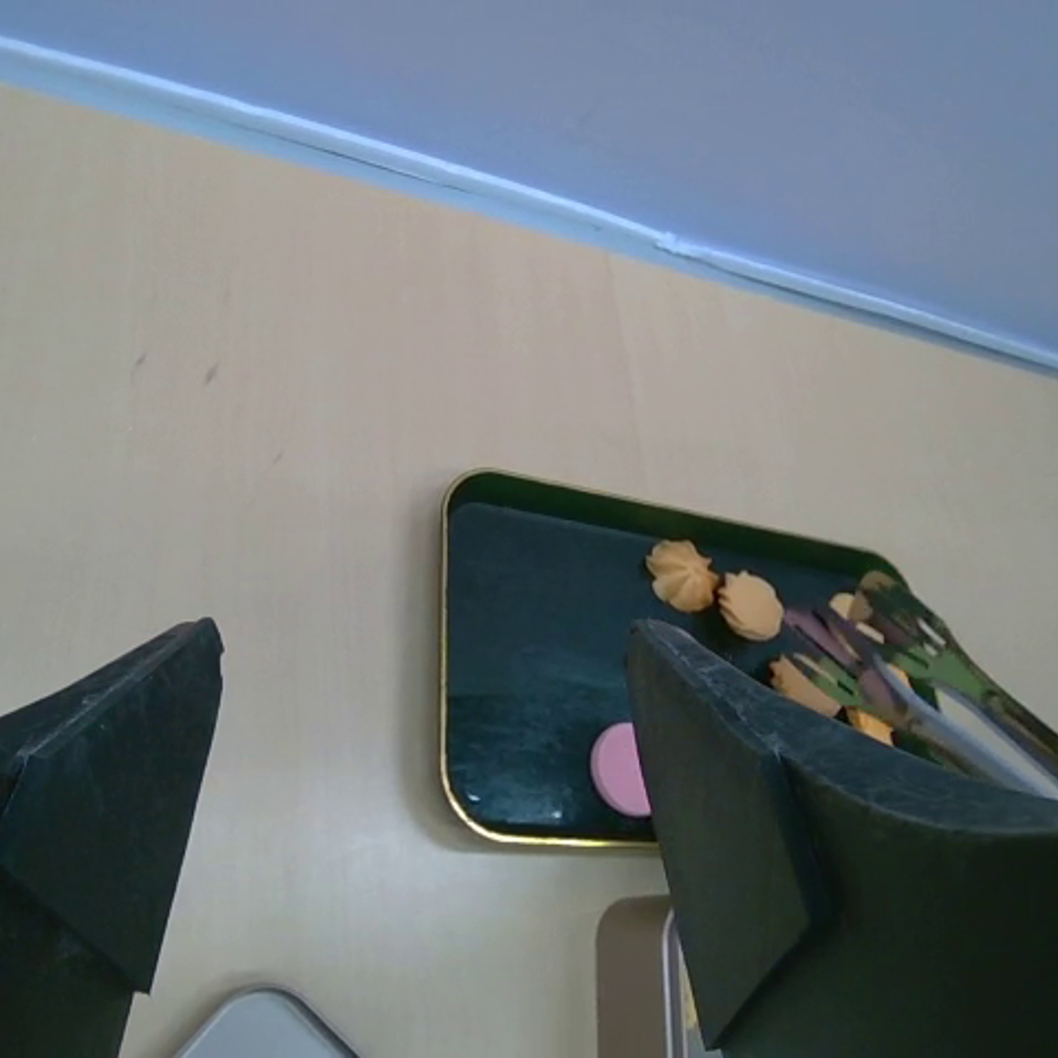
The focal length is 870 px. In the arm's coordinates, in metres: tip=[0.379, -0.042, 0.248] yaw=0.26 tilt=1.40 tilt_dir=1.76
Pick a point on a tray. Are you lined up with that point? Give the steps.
Tray: at (545, 583)
Where the gripper would land if lowered vertically: (220, 844)
Error right in the image ≈ 0.148 m
Error up in the image ≈ 0.137 m
Image right, in the arm's axes = (cos(yaw), sin(yaw)) = (cos(0.26), sin(0.26)) = (0.966, 0.257)
Image up, in the arm's axes = (-sin(yaw), cos(yaw)) = (-0.257, 0.966)
Move = error right × image right + error up × image up = 0.148 × (0.966, 0.257) + 0.137 × (-0.257, 0.966) = (0.108, 0.170) m
Goal = tip + move = (0.379, -0.042) + (0.108, 0.170) = (0.487, 0.128) m
Distance to move = √(0.108² + 0.170²) = 0.201 m
Lined up (within 0.02 m)? 0.201 ≥ 0.02, so no
